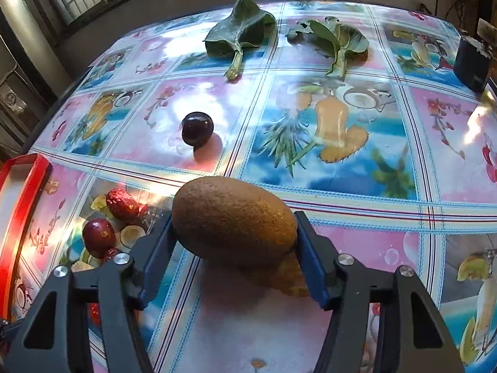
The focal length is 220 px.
Question: If the brown kiwi were perfectly sharp in this shot, would any blur on the dark plum come from it being in front of the focus or behind the focus?
[a] in front of the focus
[b] behind the focus
Answer: b

Question: To make 'the dark plum is ___ the camera than the brown kiwi' false, which would you put in the blank, closer to or farther from?
[a] closer to
[b] farther from
Answer: a

